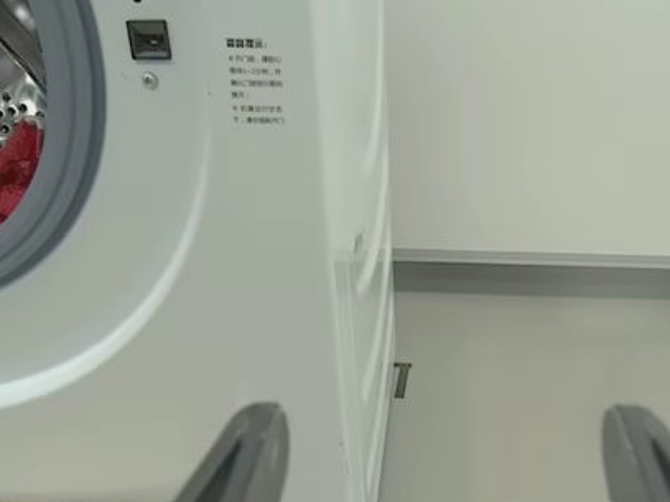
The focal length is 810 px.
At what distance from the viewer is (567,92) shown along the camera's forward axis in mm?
1068

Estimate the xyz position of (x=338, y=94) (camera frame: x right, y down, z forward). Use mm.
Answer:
(3, -94, 531)

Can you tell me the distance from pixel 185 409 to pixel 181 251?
0.114 meters

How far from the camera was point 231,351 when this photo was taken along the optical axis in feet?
1.730

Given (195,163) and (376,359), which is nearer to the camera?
(195,163)

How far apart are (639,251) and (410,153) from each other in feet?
1.143

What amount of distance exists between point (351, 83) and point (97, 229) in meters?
0.197

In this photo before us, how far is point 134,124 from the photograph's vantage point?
19.61 inches

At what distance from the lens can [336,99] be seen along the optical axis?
0.514 m

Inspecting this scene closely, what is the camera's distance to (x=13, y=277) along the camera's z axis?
545 mm

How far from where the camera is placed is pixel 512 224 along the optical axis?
1.137m

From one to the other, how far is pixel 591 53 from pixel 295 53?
69.5 cm

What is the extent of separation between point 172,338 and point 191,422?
0.215 feet

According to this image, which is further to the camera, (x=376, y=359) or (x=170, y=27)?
(x=376, y=359)

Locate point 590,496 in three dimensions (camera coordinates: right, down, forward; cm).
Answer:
(26.0, 24.7, 77.9)

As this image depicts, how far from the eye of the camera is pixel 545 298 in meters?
1.226

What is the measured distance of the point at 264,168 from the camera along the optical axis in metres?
0.480

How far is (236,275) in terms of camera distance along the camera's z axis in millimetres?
506

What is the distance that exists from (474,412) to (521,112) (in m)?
0.401

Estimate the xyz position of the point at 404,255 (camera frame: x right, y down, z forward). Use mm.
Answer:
(98, 8, 1184)
